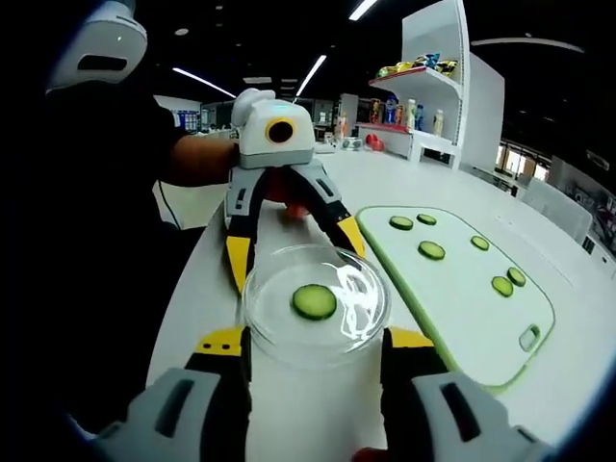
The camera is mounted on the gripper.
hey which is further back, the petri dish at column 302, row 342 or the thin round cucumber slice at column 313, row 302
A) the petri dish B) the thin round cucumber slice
B
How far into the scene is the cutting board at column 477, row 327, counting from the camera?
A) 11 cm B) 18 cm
A
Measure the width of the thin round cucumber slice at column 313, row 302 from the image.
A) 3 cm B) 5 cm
A
